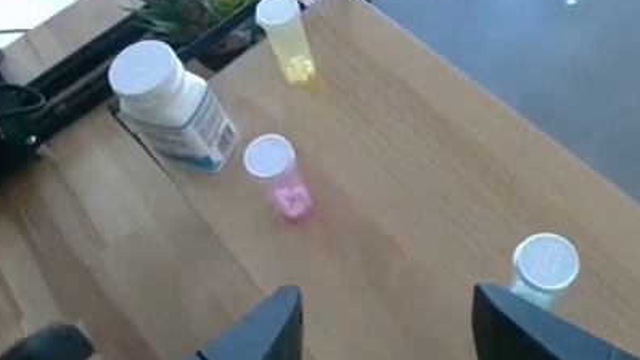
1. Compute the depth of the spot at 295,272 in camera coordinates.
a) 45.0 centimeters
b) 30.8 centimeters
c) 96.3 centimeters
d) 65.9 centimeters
b
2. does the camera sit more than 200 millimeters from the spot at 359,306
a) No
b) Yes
b
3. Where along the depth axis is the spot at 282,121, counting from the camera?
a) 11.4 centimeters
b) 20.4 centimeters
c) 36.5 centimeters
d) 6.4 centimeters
c
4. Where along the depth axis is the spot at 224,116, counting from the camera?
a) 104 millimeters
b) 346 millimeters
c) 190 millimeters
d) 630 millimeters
b
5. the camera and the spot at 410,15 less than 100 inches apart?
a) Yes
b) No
a
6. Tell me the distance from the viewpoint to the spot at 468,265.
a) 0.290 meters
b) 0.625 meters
a
